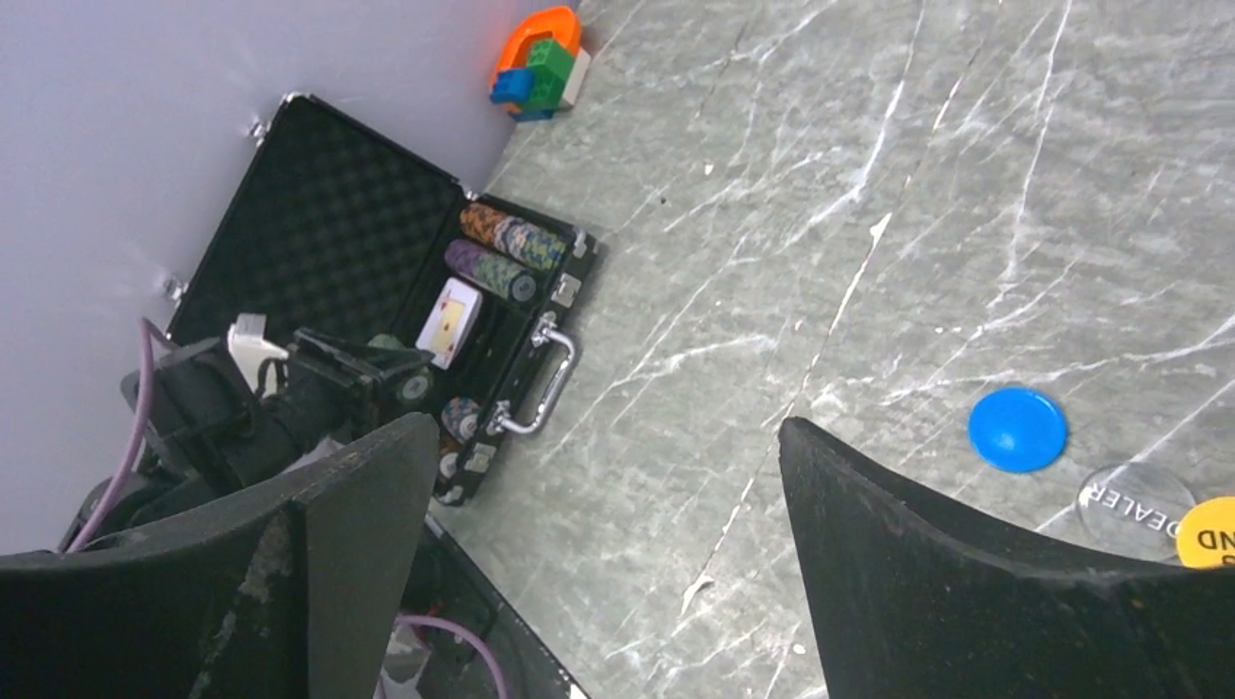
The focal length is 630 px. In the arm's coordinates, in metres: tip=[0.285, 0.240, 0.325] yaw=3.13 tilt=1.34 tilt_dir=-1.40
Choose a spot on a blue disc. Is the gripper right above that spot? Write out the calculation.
Blue disc: pixel (1017, 430)
Where the gripper would land: (937, 543)
Gap right in the picture ≈ 0.056 m
Gap up in the picture ≈ 0.060 m
Picture right, in the arm's axes = (cos(yaw), sin(yaw)) = (cos(3.13), sin(3.13)) = (-1.000, 0.012)
Picture up, in the arm's axes = (-sin(yaw), cos(yaw)) = (-0.012, -1.000)
Move = gap right · picture right + gap up · picture up = 0.056 · (-1.000, 0.012) + 0.060 · (-0.012, -1.000) = (-0.057, -0.059) m
Goal = tip + move = (0.285, 0.240) + (-0.057, -0.059) = (0.228, 0.181) m
Length of the move = √((-0.057)² + (-0.059)²) = 0.082 m
Lined up (within 0.02 m)? 0.082 ≥ 0.02, so no
